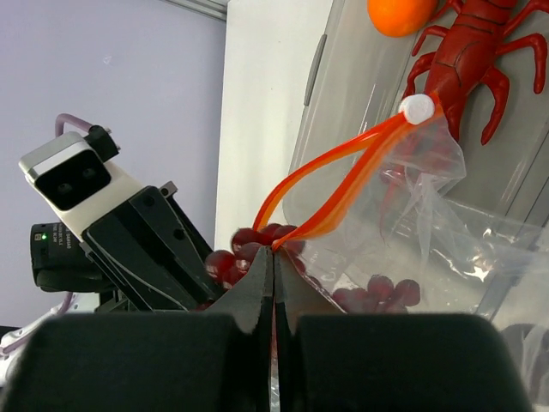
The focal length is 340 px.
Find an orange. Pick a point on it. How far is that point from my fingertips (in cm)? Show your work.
Where the fingertips would meet: pixel (273, 253), depth ≈ 14.9 cm
Orange: pixel (398, 13), depth ≈ 37.2 cm
Ahead = object depth − fingertip depth = 37.2 − 14.9 = 22.3 cm
Right of the fingertips ≈ 13.7 cm
Down from the fingertips ≈ -23.9 cm
Total distance = √(ahead² + right² + down²) = √(22.3² + 13.7² + (-23.9)²) = 35.4 cm
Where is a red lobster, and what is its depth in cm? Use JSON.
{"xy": [467, 51], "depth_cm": 31.8}
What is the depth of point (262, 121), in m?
0.72
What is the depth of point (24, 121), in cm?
70.8
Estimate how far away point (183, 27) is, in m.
0.86
